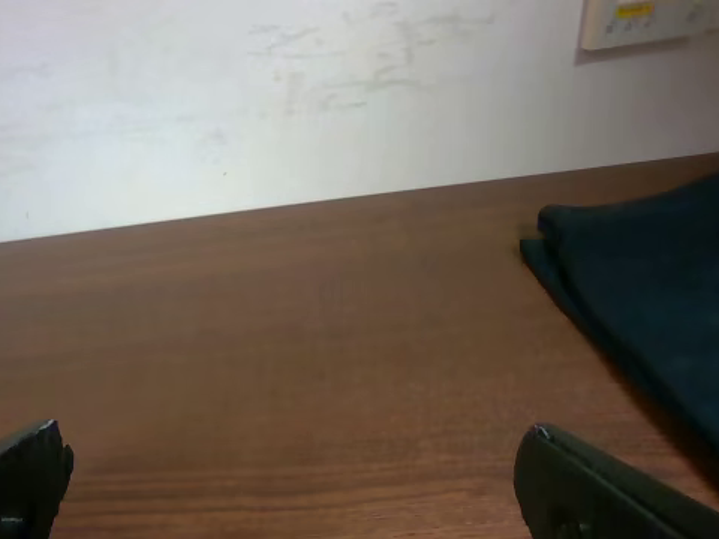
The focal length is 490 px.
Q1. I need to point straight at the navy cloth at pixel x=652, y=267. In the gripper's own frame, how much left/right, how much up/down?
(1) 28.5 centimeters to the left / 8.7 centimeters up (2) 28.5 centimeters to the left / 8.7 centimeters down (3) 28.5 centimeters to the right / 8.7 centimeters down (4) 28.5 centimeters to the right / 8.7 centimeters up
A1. 3

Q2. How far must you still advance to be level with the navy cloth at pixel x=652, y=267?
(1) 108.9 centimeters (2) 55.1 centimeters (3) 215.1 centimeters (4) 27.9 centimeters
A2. 4

